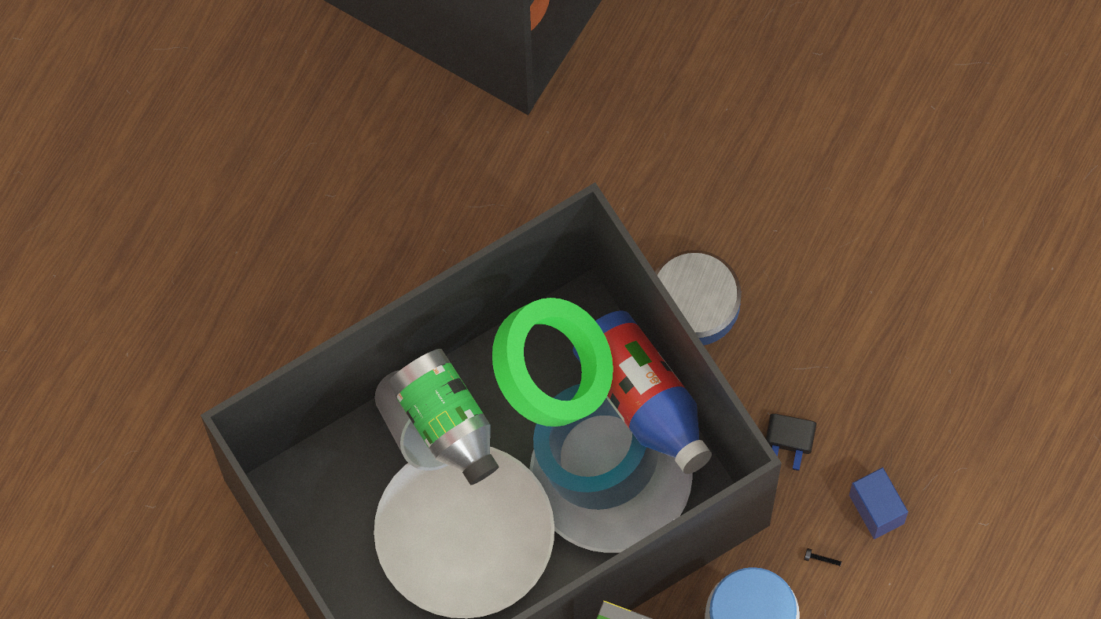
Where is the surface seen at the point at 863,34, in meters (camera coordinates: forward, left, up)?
(3.537, -0.297, 0.261)

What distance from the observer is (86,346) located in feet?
11.326

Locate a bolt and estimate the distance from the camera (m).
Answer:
(820,558), 3.376 m

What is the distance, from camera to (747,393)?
343.2cm

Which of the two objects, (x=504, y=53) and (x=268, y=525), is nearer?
(x=268, y=525)

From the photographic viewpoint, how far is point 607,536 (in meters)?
3.377

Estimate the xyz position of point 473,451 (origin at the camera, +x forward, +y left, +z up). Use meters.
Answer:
(3.253, 0.068, -0.124)

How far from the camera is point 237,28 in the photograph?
354.6cm

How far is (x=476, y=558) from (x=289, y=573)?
190mm

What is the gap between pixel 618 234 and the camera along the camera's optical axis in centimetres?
326.1

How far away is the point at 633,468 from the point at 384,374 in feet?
0.816

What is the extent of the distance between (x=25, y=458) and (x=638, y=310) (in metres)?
0.580

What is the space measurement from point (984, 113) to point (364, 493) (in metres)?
0.686

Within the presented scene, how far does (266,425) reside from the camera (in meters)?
3.315

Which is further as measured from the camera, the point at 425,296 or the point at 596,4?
the point at 596,4

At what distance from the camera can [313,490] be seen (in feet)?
11.174

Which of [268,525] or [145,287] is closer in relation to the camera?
[268,525]

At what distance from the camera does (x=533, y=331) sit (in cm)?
344.9

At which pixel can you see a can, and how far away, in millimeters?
[703,291], 3425 millimeters
